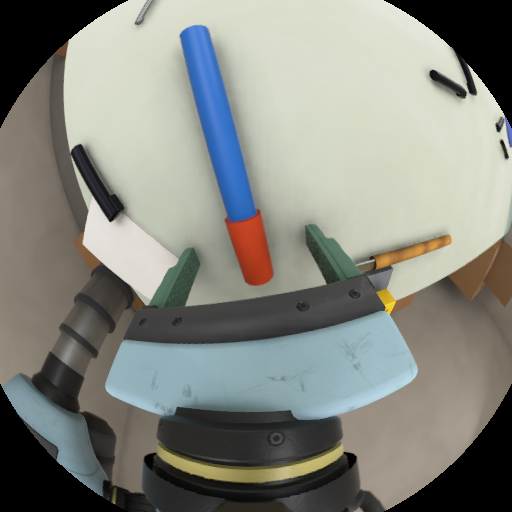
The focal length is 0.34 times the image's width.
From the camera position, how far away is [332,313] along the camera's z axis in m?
0.052

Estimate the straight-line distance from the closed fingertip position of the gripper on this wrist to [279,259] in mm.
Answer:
33

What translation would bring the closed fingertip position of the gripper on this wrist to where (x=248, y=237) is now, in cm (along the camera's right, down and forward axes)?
(0.1, -0.3, -3.3)

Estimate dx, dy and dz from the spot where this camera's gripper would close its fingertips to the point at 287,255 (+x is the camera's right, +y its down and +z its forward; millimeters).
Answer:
(36, 9, 9)

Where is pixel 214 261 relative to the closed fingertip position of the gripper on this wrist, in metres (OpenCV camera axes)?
(-0.034, 0.015, 0.011)

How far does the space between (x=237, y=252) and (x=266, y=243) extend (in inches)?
0.92

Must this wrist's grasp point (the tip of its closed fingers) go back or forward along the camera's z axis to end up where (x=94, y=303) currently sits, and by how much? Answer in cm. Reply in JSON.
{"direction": "forward", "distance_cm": 11.4}

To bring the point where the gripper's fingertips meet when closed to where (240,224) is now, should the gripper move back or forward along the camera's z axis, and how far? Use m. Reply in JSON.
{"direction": "back", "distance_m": 0.038}

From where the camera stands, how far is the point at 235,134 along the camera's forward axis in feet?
0.292

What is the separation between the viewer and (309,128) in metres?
0.100

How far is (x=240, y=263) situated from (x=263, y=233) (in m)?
0.031

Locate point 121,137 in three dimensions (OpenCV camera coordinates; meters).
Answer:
(-0.117, -0.103, 0.091)

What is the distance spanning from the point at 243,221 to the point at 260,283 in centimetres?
5.6

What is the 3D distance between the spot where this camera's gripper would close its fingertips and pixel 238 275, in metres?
0.038

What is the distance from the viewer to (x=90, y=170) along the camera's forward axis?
0.092m

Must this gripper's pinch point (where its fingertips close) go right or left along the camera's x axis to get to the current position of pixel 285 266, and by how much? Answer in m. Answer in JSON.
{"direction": "right", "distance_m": 0.035}

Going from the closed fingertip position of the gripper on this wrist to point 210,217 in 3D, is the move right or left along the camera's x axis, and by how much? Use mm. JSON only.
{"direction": "left", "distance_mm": 32}

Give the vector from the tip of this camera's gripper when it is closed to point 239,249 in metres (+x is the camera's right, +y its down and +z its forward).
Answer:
(-0.006, 0.005, -0.025)

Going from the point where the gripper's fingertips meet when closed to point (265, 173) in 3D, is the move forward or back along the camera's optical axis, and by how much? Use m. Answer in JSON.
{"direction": "back", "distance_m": 0.032}

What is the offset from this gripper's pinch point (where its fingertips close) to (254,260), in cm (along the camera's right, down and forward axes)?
(0.5, 1.3, -2.2)
